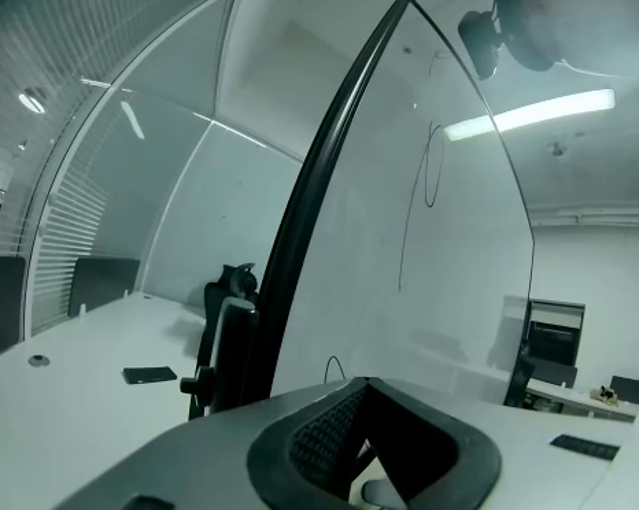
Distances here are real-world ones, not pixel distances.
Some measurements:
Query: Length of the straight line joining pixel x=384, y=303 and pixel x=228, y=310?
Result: 12.9 cm
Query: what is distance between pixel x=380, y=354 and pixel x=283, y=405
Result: 12.7 cm
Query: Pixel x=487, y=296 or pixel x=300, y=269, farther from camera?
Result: pixel x=487, y=296
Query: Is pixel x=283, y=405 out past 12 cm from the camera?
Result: no
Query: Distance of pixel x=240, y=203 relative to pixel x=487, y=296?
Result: 197.5 cm
